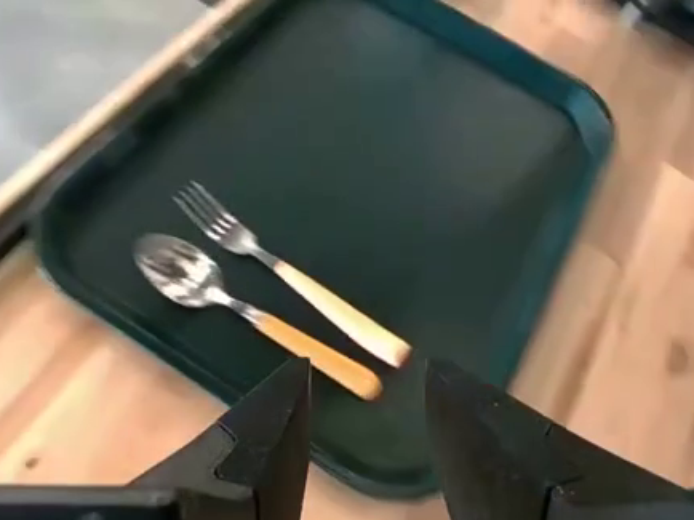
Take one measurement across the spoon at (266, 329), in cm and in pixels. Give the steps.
Physical span ~ 19.7 cm
Endpoints: (136, 242), (370, 398)
Apparent span = sqrt((370 - 136)**2 + (398 - 242)**2) = 281 px
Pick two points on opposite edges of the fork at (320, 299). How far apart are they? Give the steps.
Physical span ~ 21.5 cm
Endpoints: (180, 192), (402, 362)
Apparent span = sqrt((402 - 180)**2 + (362 - 192)**2) = 280 px
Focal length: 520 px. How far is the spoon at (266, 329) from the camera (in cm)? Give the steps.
Distance = focal length * physical span / apparent span = 520 * 19.7 / 281 = 36.5 cm
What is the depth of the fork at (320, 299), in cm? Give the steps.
Distance = focal length * physical span / apparent span = 520 * 21.5 / 280 = 39.9 cm
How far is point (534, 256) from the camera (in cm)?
43.7
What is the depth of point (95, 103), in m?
1.47
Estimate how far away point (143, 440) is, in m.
0.33
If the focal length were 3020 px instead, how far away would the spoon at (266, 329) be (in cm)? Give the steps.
Distance = focal length * physical span / apparent span = 3020 * 19.7 / 281 = 211.7 cm
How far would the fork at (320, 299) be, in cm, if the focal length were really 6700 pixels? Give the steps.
Distance = focal length * physical span / apparent span = 6700 * 21.5 / 280 = 514.5 cm
